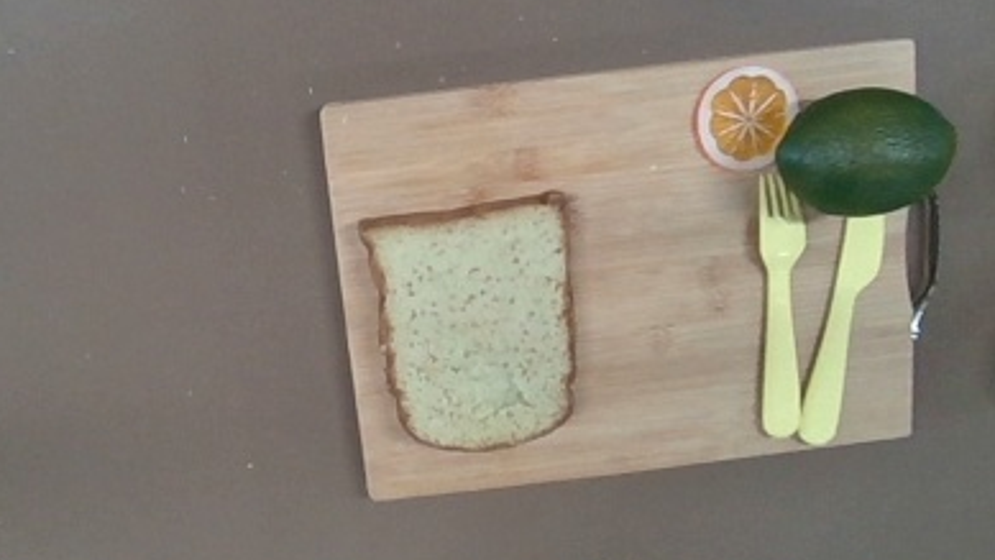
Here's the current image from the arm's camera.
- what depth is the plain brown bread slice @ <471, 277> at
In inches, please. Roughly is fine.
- 22 inches
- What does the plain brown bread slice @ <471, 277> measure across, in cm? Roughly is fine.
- 11 centimeters
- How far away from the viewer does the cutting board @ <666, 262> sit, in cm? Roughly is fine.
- 56 centimeters
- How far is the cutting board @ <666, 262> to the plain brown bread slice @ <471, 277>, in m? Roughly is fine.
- 0.11 meters
